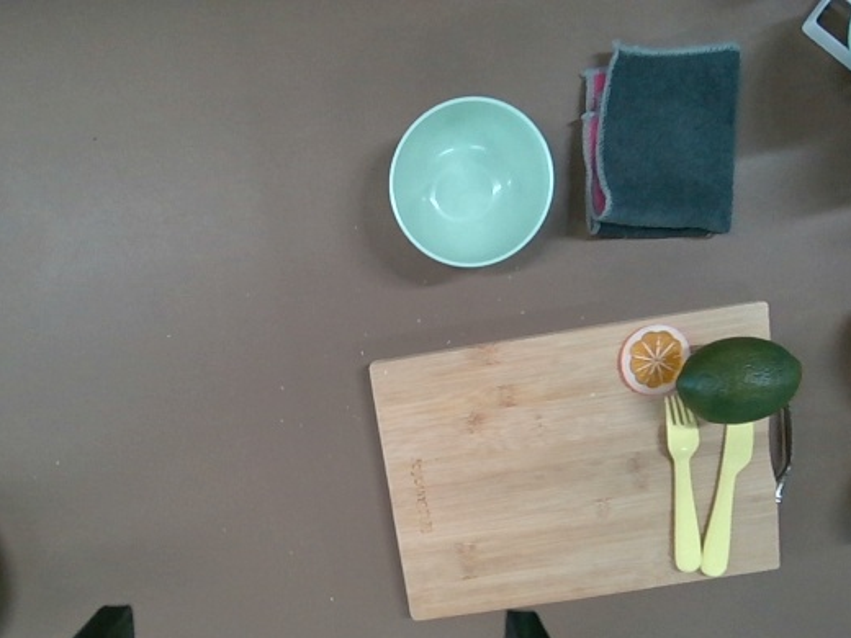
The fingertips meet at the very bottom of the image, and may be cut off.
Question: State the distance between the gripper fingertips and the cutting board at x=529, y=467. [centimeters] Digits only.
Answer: 40.6

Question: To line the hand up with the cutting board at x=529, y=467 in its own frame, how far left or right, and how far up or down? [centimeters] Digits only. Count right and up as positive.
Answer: 15.3, -4.5

